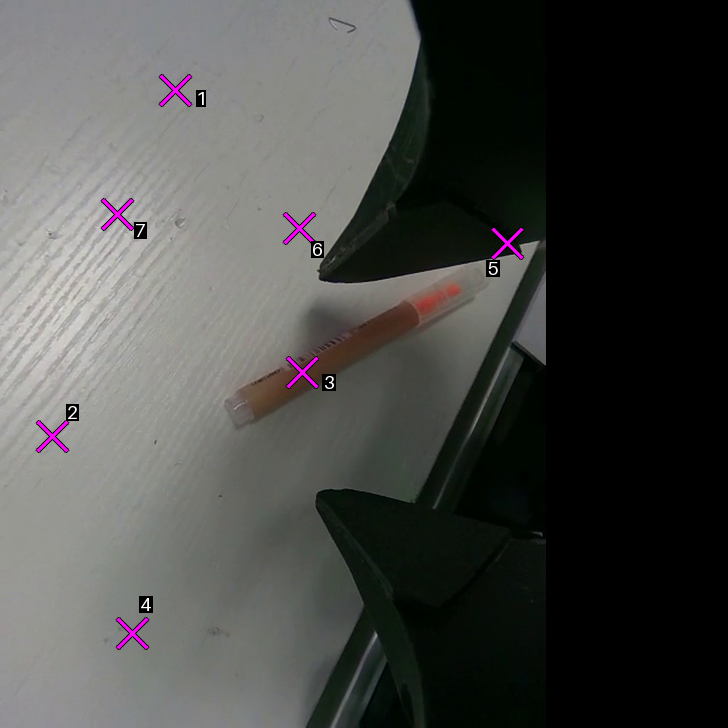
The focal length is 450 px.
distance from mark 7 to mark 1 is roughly 5 centimeters
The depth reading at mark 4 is 14 centimeters.
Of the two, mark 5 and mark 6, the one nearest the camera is mark 5.
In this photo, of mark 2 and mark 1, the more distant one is mark 1.
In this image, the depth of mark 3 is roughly 16 centimeters.
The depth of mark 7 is 15 centimeters.
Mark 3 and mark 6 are 6 centimeters apart.
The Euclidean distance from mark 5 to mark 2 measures 14 centimeters.
